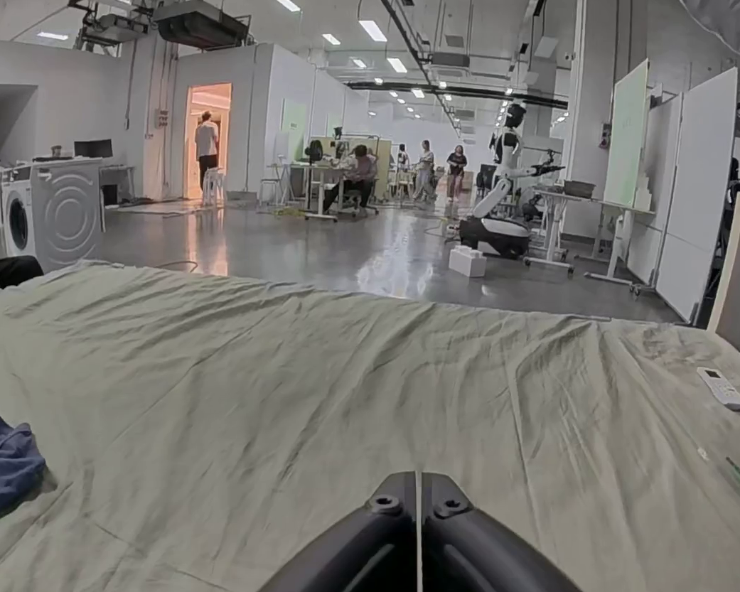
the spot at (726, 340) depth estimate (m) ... 0.72
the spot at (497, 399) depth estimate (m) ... 0.54
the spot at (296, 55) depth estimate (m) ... 6.65
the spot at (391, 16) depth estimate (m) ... 5.86
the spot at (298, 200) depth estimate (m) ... 6.41
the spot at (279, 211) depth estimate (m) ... 5.80
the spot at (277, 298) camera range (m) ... 0.91
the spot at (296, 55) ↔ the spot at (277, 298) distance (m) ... 7.39
